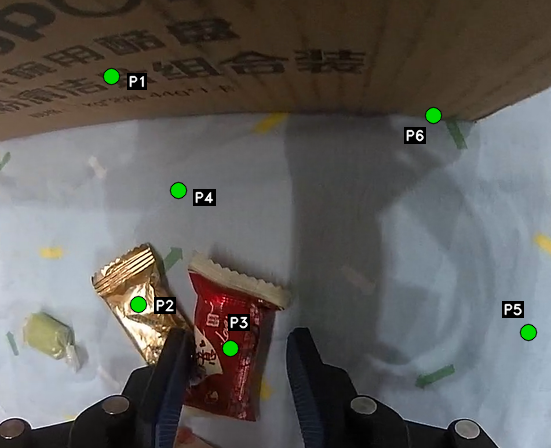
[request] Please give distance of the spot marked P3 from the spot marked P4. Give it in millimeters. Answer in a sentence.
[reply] It comes to 60 mm.
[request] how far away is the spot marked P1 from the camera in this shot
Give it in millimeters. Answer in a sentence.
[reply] It's about 70 mm away.
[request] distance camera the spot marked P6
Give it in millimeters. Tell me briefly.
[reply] 105 mm, roughly.
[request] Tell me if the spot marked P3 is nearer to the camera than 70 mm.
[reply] no
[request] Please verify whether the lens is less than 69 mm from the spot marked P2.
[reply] no
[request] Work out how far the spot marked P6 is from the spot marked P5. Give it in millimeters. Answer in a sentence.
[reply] I'd say 88 mm.
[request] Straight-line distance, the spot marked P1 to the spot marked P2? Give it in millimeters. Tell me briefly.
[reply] Straight line: 87 mm.
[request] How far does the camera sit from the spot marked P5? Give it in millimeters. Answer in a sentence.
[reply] It's about 107 mm away.
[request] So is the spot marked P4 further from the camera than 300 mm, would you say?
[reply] no
